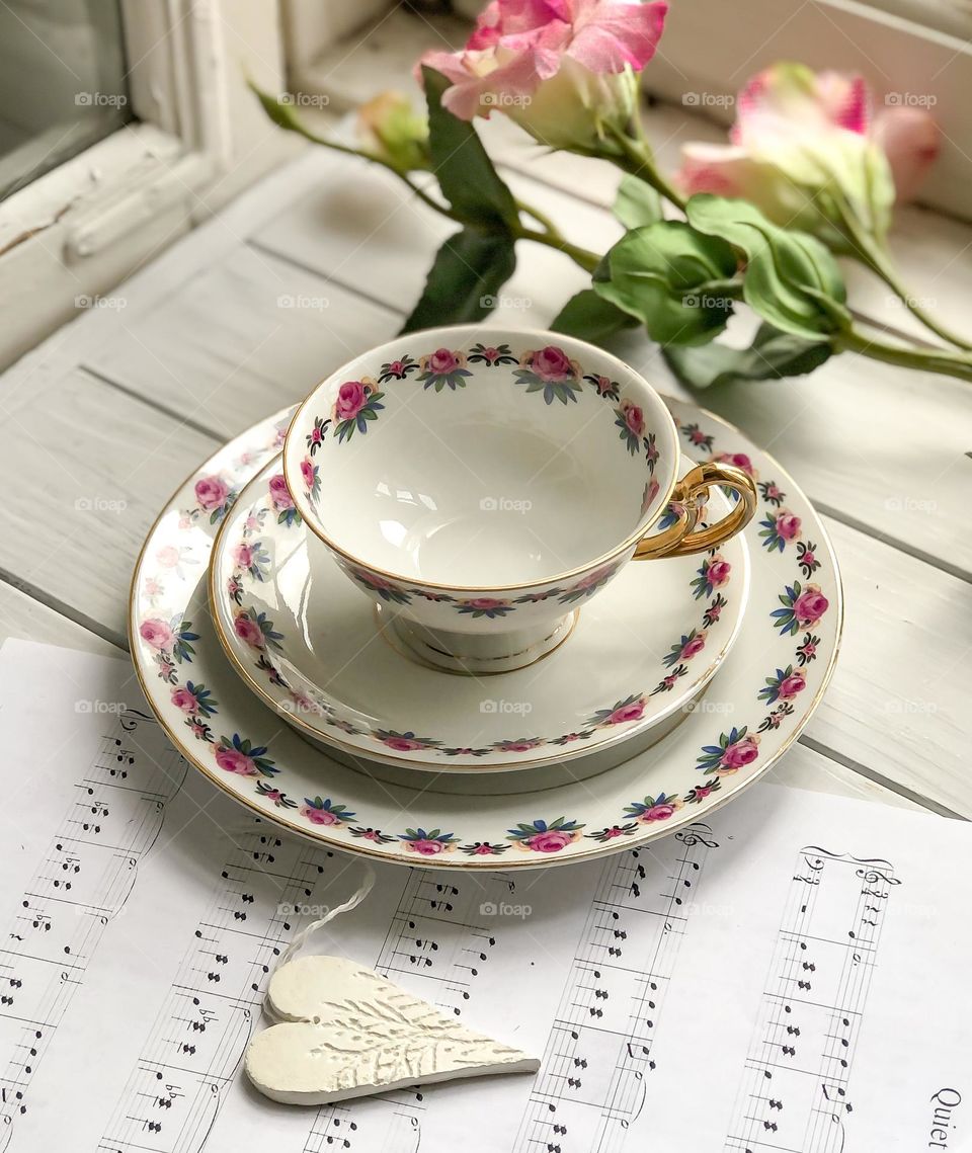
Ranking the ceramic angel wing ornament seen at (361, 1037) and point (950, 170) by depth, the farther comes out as point (950, 170).
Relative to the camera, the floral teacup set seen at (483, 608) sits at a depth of 48.0 cm.
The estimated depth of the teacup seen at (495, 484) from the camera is 54.5 cm.
